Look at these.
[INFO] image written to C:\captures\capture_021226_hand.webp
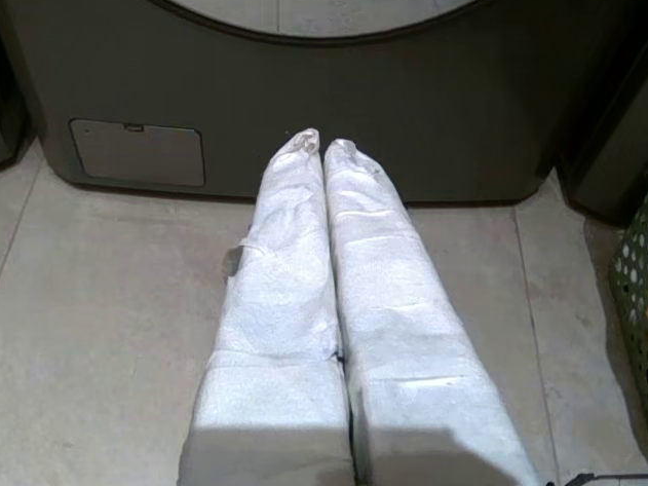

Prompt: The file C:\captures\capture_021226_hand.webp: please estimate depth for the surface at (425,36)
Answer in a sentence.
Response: The distance between the camera and the surface at (425,36) comes out to 26 in.

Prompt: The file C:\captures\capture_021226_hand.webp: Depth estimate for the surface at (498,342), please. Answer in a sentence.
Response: The estimated depth of the surface at (498,342) from the camera is 32 in.

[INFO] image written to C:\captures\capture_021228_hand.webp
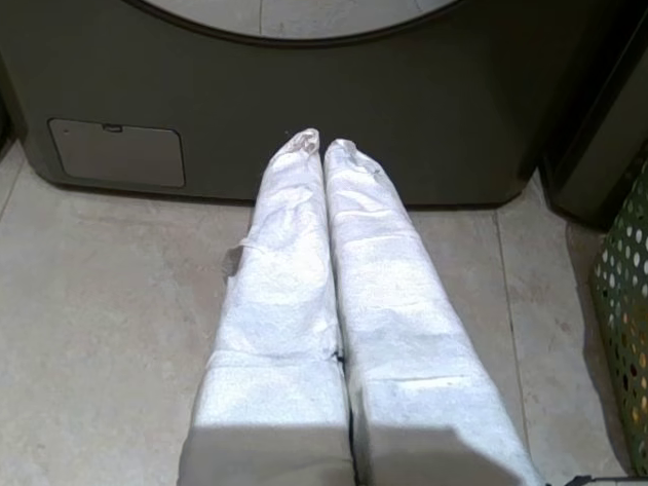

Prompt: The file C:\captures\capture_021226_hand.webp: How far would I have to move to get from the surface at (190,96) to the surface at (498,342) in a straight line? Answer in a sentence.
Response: A straight line from the surface at (190,96) to the surface at (498,342) would be 18 in long.

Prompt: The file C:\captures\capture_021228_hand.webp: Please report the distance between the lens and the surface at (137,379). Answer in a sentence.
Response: The photo places the surface at (137,379) at a depth of 30 in.

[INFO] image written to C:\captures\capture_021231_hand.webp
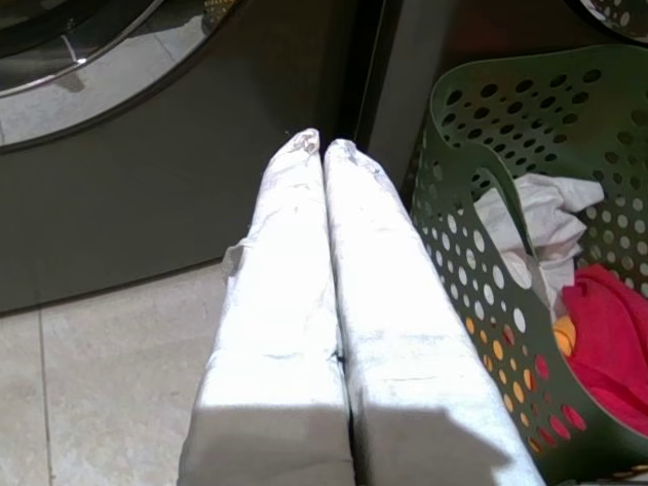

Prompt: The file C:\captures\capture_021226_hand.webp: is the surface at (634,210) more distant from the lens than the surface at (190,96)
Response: Yes.

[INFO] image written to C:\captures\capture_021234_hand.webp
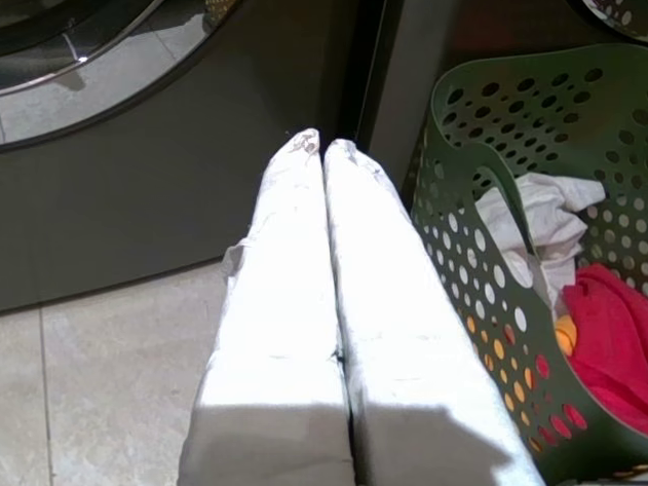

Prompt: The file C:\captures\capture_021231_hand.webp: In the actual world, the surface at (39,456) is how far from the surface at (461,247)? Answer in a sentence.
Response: The distance from the surface at (39,456) to the surface at (461,247) is 19 in.

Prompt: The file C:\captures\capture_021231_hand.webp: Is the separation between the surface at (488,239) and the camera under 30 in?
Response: Yes.

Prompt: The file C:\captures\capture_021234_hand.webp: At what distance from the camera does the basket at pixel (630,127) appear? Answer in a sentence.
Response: By my estimate, the basket at pixel (630,127) is 29 in from the camera.

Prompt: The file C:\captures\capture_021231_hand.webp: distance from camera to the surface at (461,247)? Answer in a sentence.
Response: The camera depth at the surface at (461,247) is 24 in.

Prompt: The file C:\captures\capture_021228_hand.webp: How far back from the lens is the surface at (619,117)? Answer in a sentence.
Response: The estimated depth of the surface at (619,117) from the camera is 30 in.

